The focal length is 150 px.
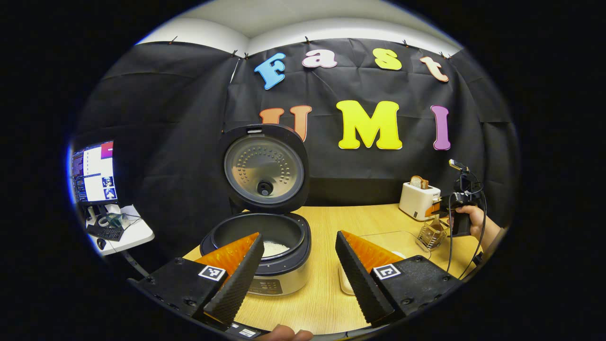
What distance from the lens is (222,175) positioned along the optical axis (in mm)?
344

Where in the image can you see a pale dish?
(347, 285)

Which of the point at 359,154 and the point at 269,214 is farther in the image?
the point at 359,154

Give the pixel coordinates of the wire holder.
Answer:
(430, 235)

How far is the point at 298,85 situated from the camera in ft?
2.550

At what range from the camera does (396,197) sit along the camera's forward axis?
28.13 inches

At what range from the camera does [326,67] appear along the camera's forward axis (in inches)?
27.32

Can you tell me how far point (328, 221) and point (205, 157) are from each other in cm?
82.0

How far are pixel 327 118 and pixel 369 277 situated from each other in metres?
0.803

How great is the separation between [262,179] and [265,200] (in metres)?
0.061

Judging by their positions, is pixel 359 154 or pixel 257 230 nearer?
pixel 257 230

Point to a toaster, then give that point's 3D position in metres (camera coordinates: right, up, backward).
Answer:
[419,200], at (0.503, -0.137, -0.489)

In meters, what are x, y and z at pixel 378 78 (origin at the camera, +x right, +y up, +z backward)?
(0.428, 0.597, -0.605)

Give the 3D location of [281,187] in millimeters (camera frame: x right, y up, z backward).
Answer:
(-49, -41, -363)

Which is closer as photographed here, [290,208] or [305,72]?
[290,208]

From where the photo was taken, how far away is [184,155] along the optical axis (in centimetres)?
67.9

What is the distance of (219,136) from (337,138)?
748 mm

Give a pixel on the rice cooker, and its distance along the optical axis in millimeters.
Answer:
(281, 273), 171 millimeters

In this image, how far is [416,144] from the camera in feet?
1.966

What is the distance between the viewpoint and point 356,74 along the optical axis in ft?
2.116

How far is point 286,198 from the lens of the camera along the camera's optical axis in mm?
363
